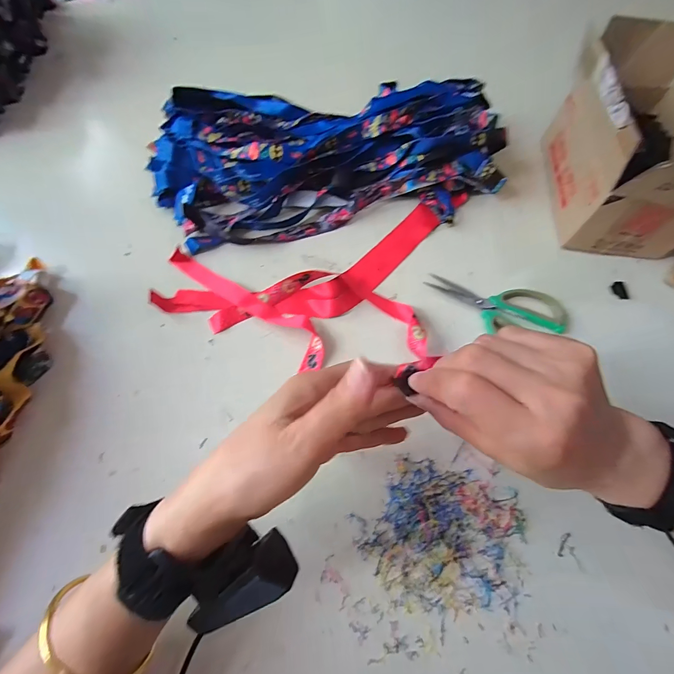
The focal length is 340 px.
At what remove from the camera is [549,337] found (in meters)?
0.19

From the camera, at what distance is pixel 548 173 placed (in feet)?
1.48

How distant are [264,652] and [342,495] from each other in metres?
0.12

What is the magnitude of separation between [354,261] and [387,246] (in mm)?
45

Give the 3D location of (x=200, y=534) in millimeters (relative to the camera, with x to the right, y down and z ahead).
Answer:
(-66, 95, 163)

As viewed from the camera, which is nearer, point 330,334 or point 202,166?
point 330,334

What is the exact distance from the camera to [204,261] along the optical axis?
392 mm

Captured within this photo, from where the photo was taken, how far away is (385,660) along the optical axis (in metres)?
0.24

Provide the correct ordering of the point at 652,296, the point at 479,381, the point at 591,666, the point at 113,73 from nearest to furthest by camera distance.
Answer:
the point at 479,381 < the point at 591,666 < the point at 652,296 < the point at 113,73

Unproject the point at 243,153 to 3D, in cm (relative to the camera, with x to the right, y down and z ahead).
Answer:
(-11.4, -22.6, 41.4)

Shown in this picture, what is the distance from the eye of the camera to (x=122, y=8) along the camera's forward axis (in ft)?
2.06

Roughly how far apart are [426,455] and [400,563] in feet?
0.29

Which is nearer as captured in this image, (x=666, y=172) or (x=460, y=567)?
(x=460, y=567)

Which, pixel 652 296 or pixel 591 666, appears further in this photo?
pixel 652 296

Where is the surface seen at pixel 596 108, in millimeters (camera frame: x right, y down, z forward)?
(271, -238, 352)

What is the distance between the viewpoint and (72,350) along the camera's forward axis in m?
0.35

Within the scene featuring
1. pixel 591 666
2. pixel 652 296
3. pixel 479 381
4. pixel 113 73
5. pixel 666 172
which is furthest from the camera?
pixel 113 73

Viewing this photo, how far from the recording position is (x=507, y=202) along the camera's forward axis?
0.44 meters

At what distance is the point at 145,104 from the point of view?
24.68 inches

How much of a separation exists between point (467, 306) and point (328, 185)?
0.22 m

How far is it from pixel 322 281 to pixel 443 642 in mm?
327

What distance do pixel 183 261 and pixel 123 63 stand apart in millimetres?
486

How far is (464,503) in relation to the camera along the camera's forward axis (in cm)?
28.8
